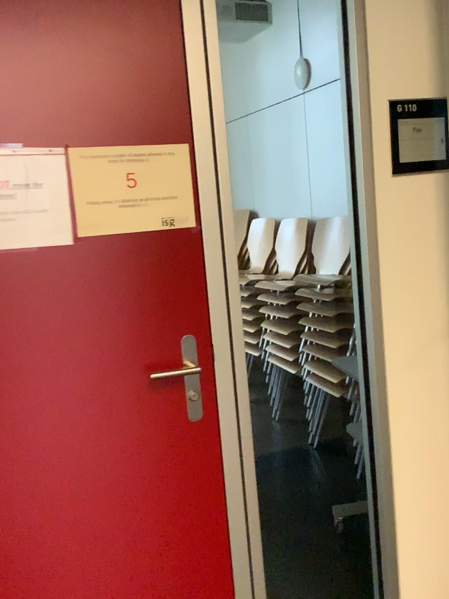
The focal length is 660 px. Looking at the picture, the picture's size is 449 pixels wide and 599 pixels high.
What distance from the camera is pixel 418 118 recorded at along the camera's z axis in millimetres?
1846

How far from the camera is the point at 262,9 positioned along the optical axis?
390 cm

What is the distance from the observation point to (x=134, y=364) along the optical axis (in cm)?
167

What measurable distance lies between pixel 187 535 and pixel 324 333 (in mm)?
1889

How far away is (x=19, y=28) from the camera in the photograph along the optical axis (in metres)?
1.48

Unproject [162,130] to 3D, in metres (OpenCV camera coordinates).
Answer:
(-0.15, -0.42, 1.63)

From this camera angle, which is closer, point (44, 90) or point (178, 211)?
point (44, 90)

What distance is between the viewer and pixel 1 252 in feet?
5.00

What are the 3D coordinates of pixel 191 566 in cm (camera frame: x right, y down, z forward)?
(-9, 71, 179)

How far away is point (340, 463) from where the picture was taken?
3.37 m

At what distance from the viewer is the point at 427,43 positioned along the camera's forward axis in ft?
6.01

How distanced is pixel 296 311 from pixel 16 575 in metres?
2.31

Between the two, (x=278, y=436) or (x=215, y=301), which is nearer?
(x=215, y=301)

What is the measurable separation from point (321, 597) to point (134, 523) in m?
1.05

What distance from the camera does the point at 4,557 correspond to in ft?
5.27

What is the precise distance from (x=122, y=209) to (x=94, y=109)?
0.24 m

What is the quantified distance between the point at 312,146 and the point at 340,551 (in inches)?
92.9

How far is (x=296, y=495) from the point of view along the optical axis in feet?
10.7

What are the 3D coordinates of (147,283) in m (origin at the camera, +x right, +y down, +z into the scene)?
(-0.19, -0.04, 1.66)

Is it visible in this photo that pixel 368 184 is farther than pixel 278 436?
No

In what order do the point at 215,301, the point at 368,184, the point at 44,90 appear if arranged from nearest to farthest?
the point at 44,90, the point at 215,301, the point at 368,184

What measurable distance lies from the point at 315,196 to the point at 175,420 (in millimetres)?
2610

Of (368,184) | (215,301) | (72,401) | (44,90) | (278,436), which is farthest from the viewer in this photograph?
(278,436)
